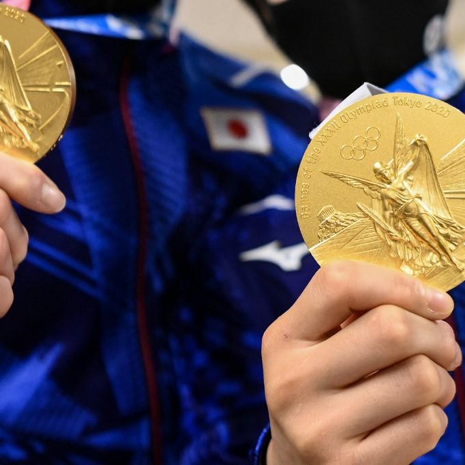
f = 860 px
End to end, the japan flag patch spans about 5.2cm.
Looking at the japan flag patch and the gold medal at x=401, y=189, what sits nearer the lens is the gold medal.
